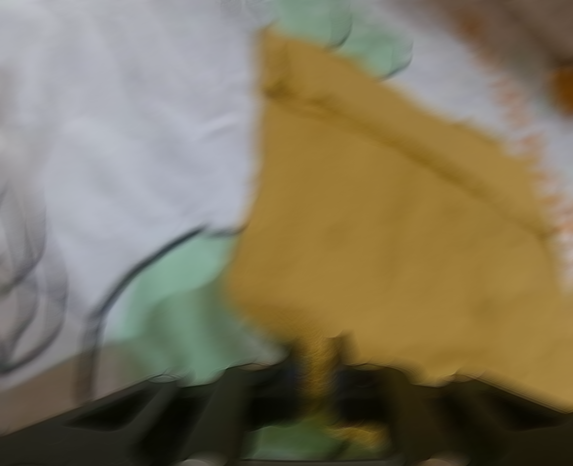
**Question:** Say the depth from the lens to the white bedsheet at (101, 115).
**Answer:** It's roughly 233 mm from the lens.

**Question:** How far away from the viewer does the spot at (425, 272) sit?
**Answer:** Roughly 284 mm from the viewpoint.

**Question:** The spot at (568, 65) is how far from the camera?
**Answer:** 1121 mm, roughly.

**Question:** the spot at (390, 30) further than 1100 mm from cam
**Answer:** no

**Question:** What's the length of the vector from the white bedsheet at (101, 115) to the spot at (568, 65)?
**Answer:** Just about 1508 mm.

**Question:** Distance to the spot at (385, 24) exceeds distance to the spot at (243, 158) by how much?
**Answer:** My estimate is 346 mm.

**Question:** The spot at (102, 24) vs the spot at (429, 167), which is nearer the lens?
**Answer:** Closer: the spot at (102, 24)

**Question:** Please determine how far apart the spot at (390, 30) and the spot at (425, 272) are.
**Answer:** Roughly 488 mm in a straight line.

